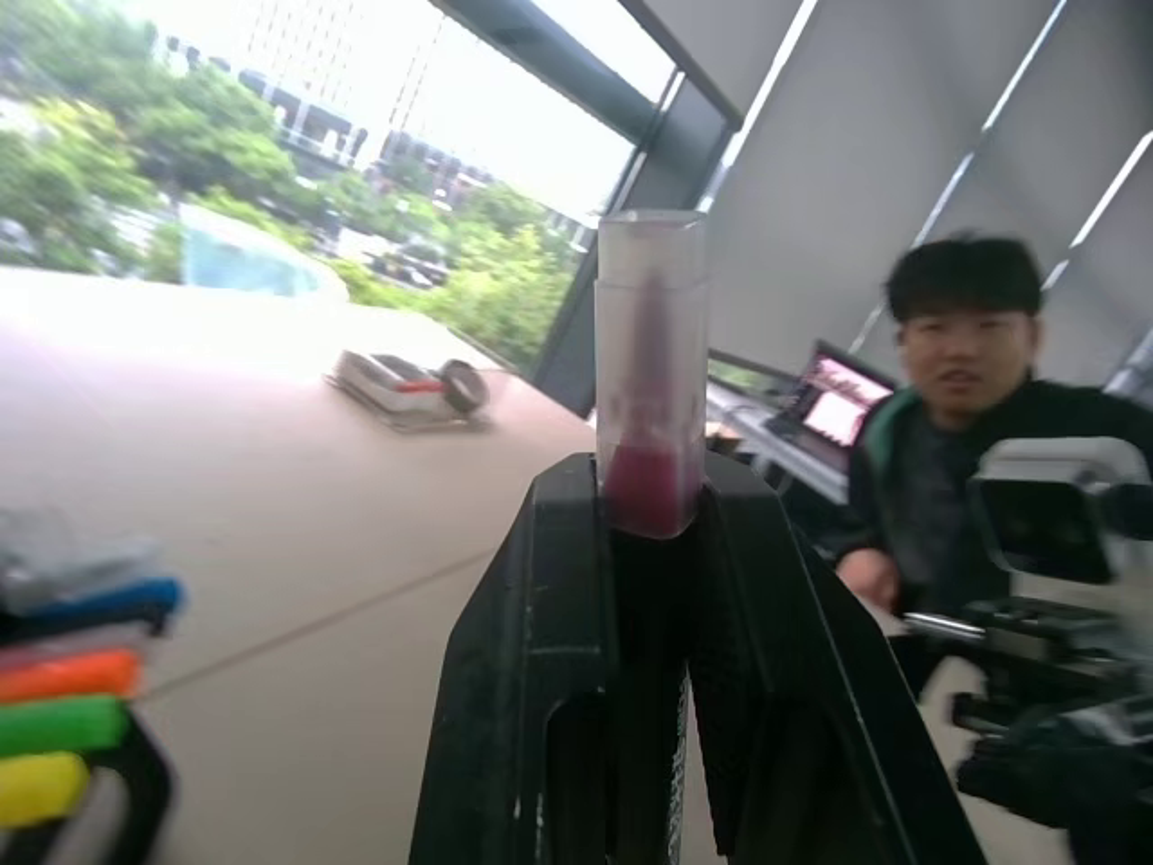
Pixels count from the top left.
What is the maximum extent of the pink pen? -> 0.033 meters.
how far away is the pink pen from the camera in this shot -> 0.073 meters.
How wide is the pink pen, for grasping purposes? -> 0.011 meters.
